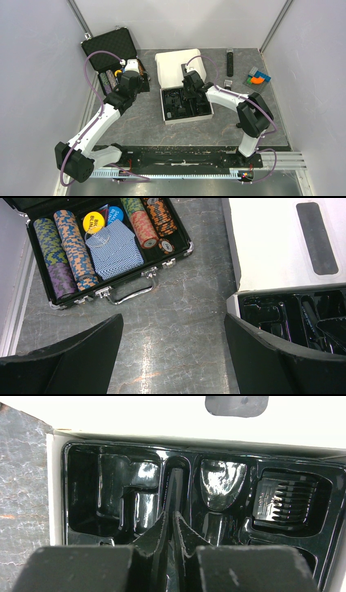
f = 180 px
Forward distance along the approach axis, fingertips to the open black case at (118,279)? Report lengths in inches. Just the number.
6.4

how much left or right till im lined up with the open black case at (118,279)
Report lengths in inches.
left: 4.2

